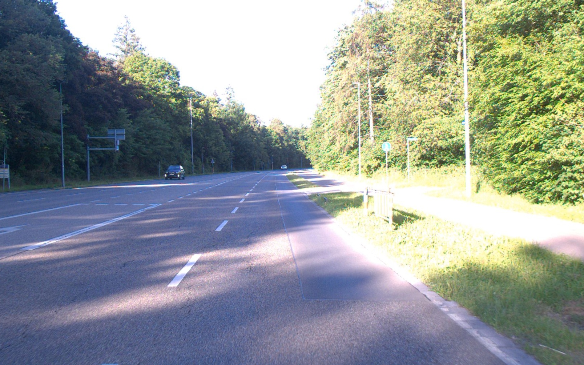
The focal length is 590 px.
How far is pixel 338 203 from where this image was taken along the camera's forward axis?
24571 mm

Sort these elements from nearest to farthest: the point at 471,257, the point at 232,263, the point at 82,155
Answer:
the point at 232,263
the point at 471,257
the point at 82,155

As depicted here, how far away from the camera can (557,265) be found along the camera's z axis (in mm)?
9459

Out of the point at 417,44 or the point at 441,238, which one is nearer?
the point at 441,238

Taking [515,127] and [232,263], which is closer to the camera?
[232,263]

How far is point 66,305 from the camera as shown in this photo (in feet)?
21.5

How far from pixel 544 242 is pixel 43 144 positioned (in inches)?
1600

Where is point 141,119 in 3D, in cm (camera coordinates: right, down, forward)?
(-1987, -800, 7709)

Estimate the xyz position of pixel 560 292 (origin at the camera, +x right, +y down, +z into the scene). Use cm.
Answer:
(365, 143, 811)

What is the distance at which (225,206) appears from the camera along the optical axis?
2413 centimetres

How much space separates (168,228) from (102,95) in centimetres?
5161

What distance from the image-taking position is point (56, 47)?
138ft

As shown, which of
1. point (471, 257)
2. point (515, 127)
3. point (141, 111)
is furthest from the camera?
point (141, 111)

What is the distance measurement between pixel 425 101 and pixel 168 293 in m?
40.2

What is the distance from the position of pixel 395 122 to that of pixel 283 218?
3590cm

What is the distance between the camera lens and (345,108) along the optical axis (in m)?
76.0

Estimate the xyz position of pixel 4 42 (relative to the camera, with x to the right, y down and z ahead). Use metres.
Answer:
(-23.65, -10.92, 47.39)

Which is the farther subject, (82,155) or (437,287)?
(82,155)

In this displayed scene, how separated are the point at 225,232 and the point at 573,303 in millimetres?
8444

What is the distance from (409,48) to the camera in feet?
151

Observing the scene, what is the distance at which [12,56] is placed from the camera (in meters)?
38.4

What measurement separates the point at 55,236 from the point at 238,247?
4.53 m

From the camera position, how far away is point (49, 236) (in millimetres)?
13020
